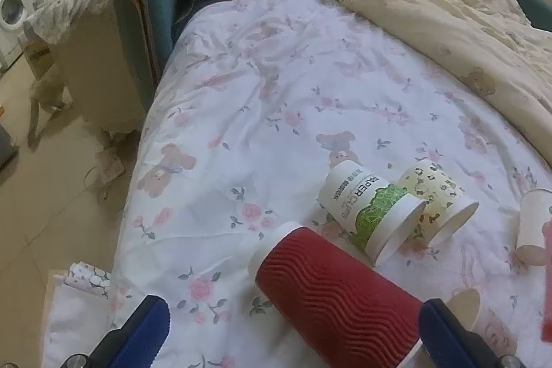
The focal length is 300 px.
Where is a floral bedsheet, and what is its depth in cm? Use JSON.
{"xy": [284, 86], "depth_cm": 37.7}
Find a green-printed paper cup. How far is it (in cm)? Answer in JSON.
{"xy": [377, 211], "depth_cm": 23.1}
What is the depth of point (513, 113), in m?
0.39
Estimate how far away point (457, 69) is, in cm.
44.2
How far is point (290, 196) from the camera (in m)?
0.30
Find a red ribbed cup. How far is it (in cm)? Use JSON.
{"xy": [358, 319], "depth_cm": 17.5}
